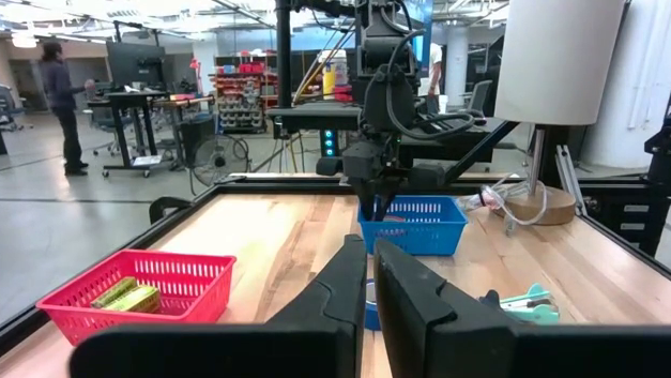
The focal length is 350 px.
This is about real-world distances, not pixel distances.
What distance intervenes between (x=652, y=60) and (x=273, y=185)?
389.6 centimetres

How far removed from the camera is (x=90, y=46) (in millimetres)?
4169

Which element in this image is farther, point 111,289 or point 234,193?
point 234,193

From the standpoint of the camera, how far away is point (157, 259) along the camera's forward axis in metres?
0.41

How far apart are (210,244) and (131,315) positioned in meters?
0.25

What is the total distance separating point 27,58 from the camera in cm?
436.8

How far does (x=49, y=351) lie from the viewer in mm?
344

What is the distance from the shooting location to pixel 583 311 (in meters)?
0.38

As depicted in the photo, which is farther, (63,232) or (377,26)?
(63,232)

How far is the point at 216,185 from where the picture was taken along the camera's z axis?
0.82m

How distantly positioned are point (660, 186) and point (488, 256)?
60.0 cm

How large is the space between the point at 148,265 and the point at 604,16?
28.74 inches

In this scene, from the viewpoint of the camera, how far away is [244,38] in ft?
13.88

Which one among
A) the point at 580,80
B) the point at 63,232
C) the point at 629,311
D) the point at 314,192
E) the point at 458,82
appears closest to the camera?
the point at 629,311

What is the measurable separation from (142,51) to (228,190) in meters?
3.56

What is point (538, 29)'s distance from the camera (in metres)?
0.54

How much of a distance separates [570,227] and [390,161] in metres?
0.36

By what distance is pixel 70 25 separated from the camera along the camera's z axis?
410.6 cm

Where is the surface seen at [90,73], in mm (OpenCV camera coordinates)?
(-3062, -1443, 4310)

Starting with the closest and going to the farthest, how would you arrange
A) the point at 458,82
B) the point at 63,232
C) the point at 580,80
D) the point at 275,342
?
1. the point at 275,342
2. the point at 580,80
3. the point at 63,232
4. the point at 458,82

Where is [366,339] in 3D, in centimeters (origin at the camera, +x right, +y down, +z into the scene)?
(3.1, 15.0, 34.3)

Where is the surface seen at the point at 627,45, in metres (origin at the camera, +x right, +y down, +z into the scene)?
(2.706, -1.329, 3.164)

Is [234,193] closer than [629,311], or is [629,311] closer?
[629,311]
